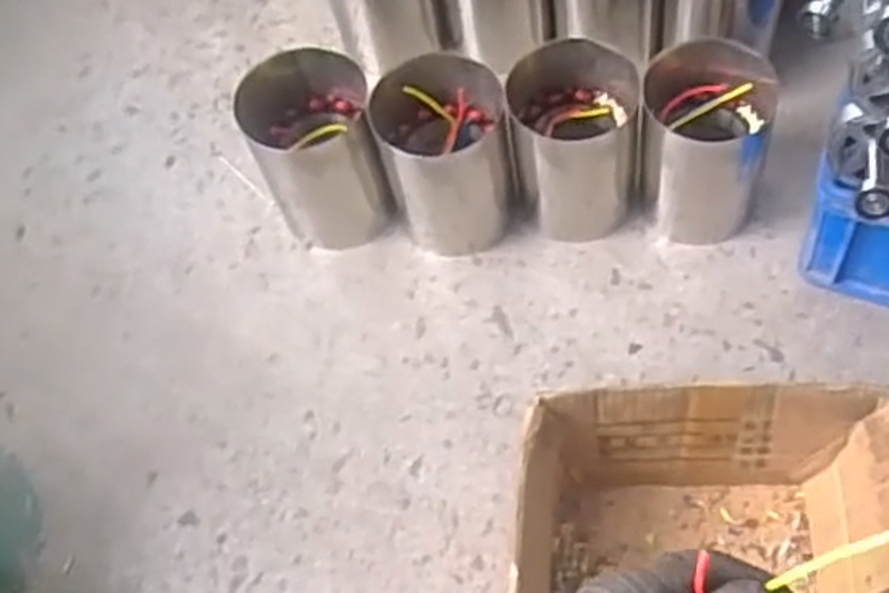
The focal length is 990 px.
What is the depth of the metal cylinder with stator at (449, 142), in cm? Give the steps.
Opposite edges: (430, 52), (455, 256)
Physical size ~ 20.0 cm
Size in the image = sqrt((455 - 430)**2 + (256 - 52)**2) = 206 px
Distance = focal length * physical size / size in the image = 990 * 20.0 / 206 = 96.1 cm
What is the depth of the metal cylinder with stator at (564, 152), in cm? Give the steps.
Opposite edges: (573, 38), (573, 243)
Physical size ~ 19.9 cm
Size in the image = 243 - 38 = 205 px
Distance = focal length * physical size / size in the image = 990 * 19.9 / 205 = 96.1 cm
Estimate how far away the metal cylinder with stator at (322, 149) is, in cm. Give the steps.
Opposite edges: (289, 49), (332, 249)
Physical size ~ 20.2 cm
Size in the image = sqrt((332 - 289)**2 + (249 - 49)**2) = 205 px
Distance = focal length * physical size / size in the image = 990 * 20.2 / 205 = 97.6 cm
